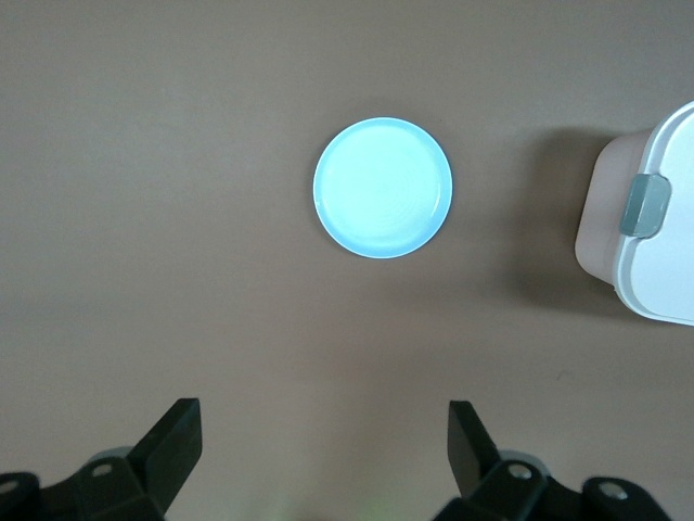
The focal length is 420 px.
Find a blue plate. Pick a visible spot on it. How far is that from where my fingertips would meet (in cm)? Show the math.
Where the fingertips would meet: at (324, 424), depth ≈ 16.4 cm
Blue plate: at (382, 181), depth ≈ 57.6 cm
Ahead = object depth - fingertip depth = 57.6 - 16.4 = 41.2 cm
Right of the fingertips ≈ 5.4 cm
Down from the fingertips ≈ -17.6 cm
Distance = sqrt(ahead^2 + right^2 + down^2) = sqrt(41.2^2 + 5.4^2 + (-17.6)^2) = 45.1 cm
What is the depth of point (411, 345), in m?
0.628
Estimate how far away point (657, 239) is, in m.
0.442
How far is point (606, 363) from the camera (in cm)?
63.9
